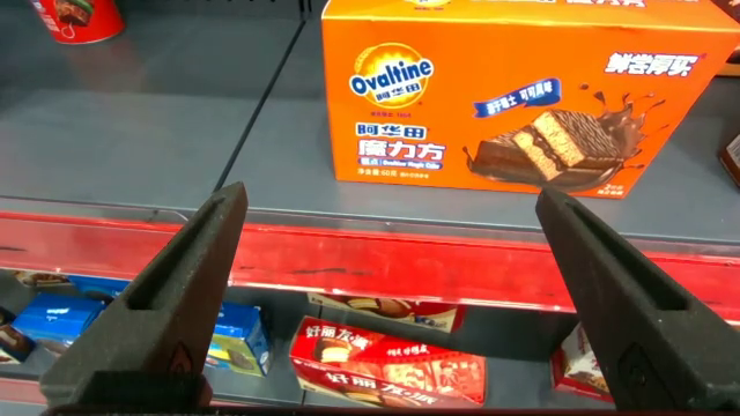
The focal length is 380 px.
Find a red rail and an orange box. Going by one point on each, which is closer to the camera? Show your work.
Red rail: at (404, 250), depth ≈ 21.3 cm
Orange box: at (508, 94), depth ≈ 18.4 cm
Compare the depths: 18.4 < 21.3
Answer: orange box
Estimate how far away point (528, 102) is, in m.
0.185
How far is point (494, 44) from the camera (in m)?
0.167
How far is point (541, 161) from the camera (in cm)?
21.1
